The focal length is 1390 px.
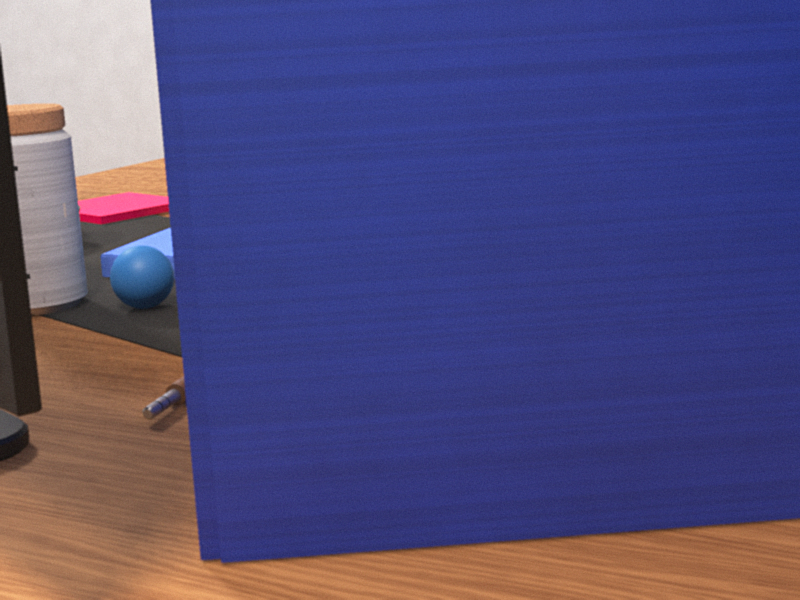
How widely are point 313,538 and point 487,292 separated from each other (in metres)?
0.106

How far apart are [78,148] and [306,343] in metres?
4.490

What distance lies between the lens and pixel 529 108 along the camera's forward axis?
45.7 centimetres

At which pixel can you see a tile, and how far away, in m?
(121, 207), 1.244 m

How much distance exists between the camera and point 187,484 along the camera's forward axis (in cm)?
56.6

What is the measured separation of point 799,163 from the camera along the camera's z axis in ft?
1.535

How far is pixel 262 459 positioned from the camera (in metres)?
0.478

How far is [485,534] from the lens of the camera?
49.0cm

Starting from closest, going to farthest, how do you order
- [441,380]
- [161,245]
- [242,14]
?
1. [242,14]
2. [441,380]
3. [161,245]

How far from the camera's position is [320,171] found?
1.499ft

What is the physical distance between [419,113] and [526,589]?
16.0 cm

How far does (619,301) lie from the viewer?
0.474m

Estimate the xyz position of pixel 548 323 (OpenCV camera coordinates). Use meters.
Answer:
(0.051, 0.008, 0.474)

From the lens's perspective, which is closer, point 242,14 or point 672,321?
point 242,14

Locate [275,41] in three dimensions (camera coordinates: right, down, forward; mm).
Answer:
(-40, -83, 447)

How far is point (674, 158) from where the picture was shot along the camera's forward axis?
1.524ft

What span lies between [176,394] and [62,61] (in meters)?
4.287

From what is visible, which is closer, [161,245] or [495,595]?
[495,595]
